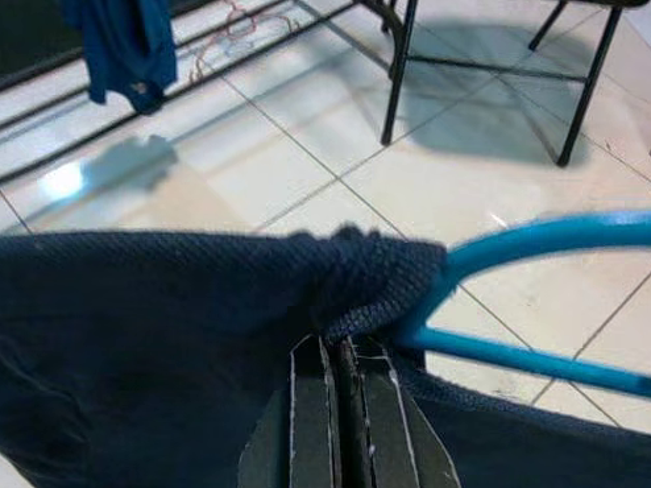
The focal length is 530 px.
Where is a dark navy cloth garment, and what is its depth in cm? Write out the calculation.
Location: (119, 7)
Endpoints: (84, 43), (170, 33)
Size in the image = sqrt((170 - 84)^2 + (43 - 33)^2) = 87 px
Actual size ≈ 12.5 cm
Distance from the camera = focal length * actual size / size in the image = 530 * 12.5 / 87 = 76.1 cm
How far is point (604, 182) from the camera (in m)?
1.154
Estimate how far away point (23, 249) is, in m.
0.102
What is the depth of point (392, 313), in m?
0.092
